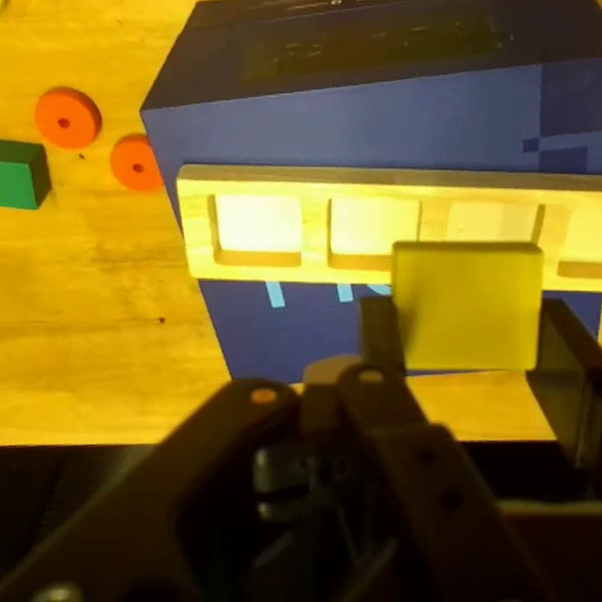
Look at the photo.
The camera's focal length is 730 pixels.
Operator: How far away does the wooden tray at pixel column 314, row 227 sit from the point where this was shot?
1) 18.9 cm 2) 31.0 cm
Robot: 2
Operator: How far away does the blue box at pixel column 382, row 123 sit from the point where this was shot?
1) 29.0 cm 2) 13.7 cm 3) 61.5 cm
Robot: 1
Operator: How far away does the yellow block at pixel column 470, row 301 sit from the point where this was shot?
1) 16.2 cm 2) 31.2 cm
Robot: 1
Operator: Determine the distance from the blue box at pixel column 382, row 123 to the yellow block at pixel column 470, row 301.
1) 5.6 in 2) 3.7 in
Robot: 1
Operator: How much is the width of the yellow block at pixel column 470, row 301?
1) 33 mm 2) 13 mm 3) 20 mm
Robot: 1
